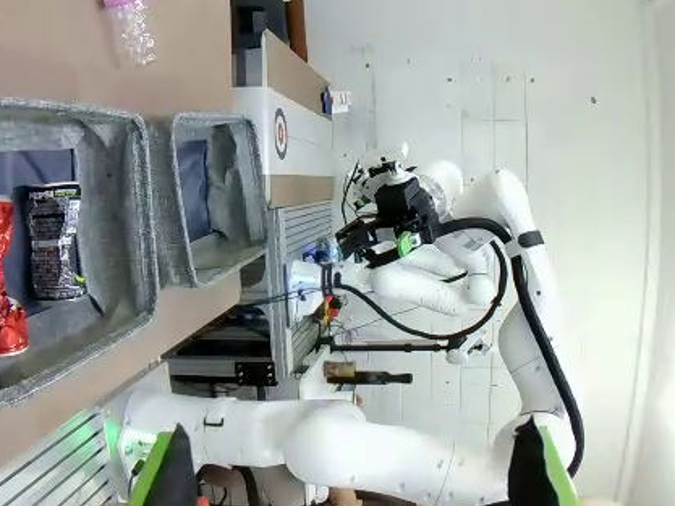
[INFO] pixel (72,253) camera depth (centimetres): 56.8
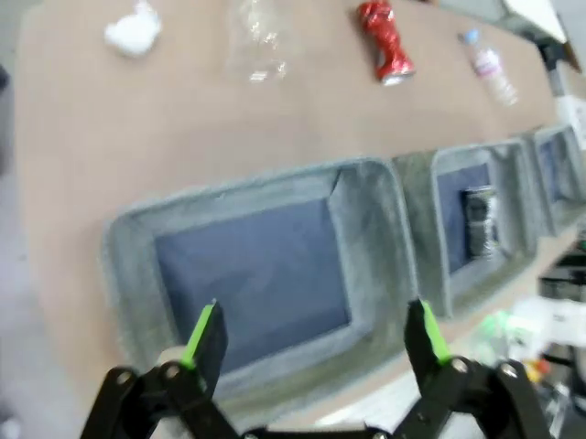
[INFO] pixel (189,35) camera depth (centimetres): 33.1
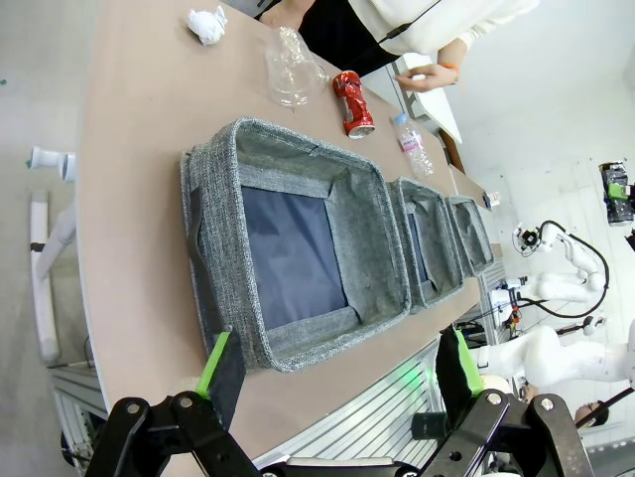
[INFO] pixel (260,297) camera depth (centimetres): 37.9
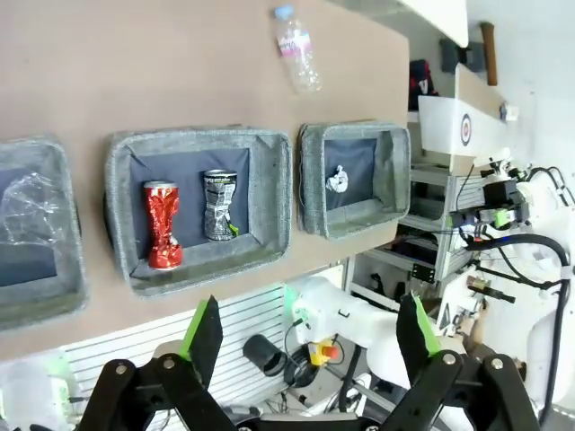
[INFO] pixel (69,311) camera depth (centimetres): 36.5
